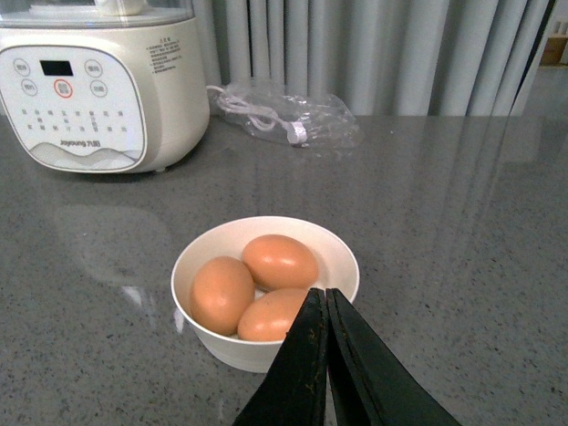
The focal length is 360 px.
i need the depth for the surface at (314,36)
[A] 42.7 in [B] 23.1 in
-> B
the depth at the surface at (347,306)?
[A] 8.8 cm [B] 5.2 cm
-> A
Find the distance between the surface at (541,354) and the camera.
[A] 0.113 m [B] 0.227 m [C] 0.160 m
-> B
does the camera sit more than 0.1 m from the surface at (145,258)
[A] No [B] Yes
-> B
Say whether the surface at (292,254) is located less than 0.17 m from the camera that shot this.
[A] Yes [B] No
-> B
